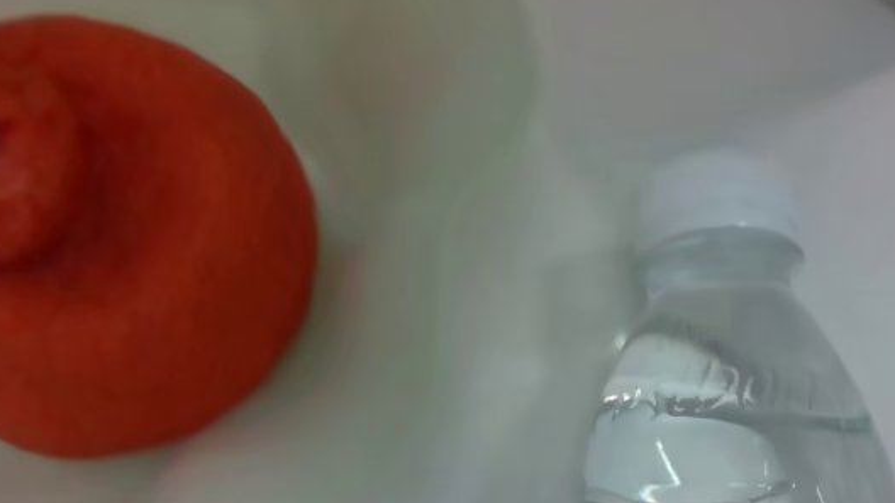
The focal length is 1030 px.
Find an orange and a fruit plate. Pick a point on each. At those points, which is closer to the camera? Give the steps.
Orange: at (121, 236), depth ≈ 18.7 cm
Fruit plate: at (373, 302), depth ≈ 22.9 cm
Depths: 18.7 < 22.9
Closer: orange
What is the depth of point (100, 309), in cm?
18.2
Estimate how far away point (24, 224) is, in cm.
17.4
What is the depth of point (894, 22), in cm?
24.0
